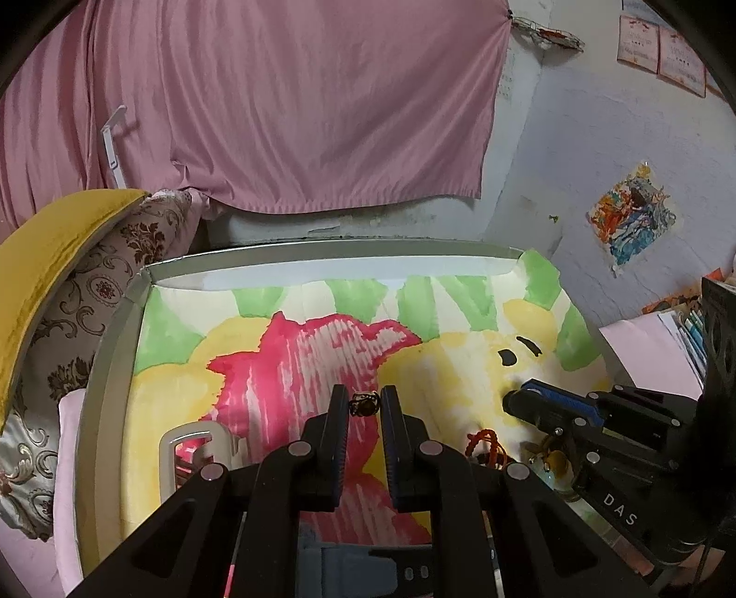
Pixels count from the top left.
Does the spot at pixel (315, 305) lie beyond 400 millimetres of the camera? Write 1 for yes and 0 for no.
0
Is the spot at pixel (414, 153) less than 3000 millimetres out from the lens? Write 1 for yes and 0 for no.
1
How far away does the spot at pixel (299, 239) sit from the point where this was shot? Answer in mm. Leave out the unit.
1271
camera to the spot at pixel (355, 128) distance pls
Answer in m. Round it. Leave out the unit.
0.95
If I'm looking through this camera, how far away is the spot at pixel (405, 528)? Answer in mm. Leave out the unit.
102
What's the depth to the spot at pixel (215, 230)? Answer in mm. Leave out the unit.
1113
